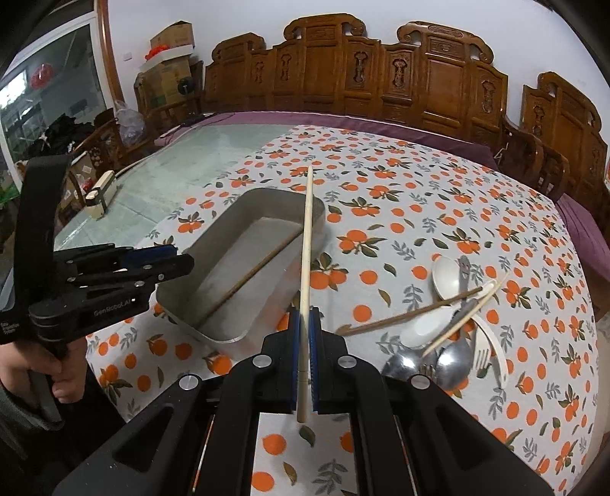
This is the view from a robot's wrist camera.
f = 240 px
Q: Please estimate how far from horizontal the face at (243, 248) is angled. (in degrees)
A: 1°
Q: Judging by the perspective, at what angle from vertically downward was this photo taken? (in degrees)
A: 44°
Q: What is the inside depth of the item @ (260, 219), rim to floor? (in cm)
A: 4.9 centimetres
